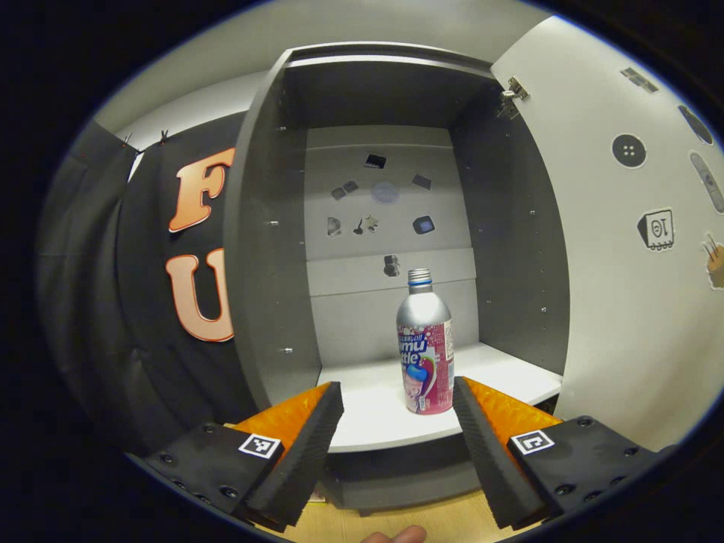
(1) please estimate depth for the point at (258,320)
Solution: 0.203 m.
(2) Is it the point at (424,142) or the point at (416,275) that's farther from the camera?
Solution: The point at (424,142).
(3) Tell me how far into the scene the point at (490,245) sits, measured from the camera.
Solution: 0.410 m.
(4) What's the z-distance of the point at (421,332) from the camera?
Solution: 0.233 m.
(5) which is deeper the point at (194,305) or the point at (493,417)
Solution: The point at (194,305).
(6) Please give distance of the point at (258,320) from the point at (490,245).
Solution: 0.412 m.
